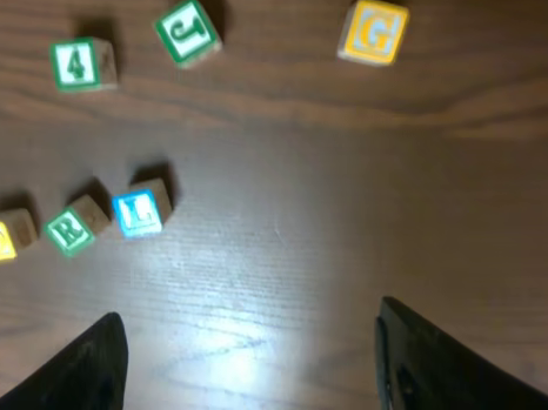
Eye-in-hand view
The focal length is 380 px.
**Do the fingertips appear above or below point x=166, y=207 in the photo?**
below

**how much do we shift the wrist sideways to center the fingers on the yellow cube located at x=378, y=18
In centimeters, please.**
right: 8

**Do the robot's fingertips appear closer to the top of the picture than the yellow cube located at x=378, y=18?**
no

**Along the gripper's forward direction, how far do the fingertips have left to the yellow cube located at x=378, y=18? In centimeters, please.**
17

